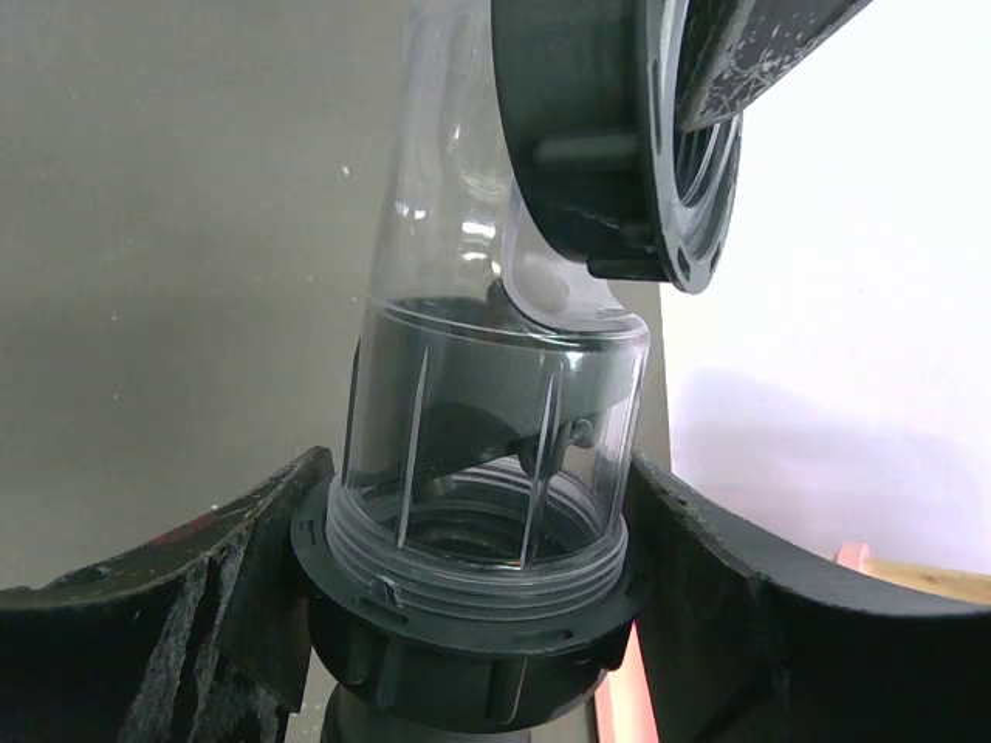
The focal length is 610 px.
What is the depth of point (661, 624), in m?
0.106
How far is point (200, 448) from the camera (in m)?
0.242
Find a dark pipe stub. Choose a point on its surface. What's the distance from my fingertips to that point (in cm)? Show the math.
Where the fingertips would meet: at (480, 459), depth ≈ 14.9 cm
Dark pipe stub: at (449, 674), depth ≈ 8.9 cm
Ahead = object depth - fingertip depth = 8.9 - 14.9 = -6.0 cm
Right of the fingertips ≈ -0.3 cm
Down from the fingertips ≈ 2.4 cm
Distance = √(ahead² + right² + down²) = √((-6.0)² + (-0.3)² + 2.4²) = 6.5 cm
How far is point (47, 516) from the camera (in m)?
0.199
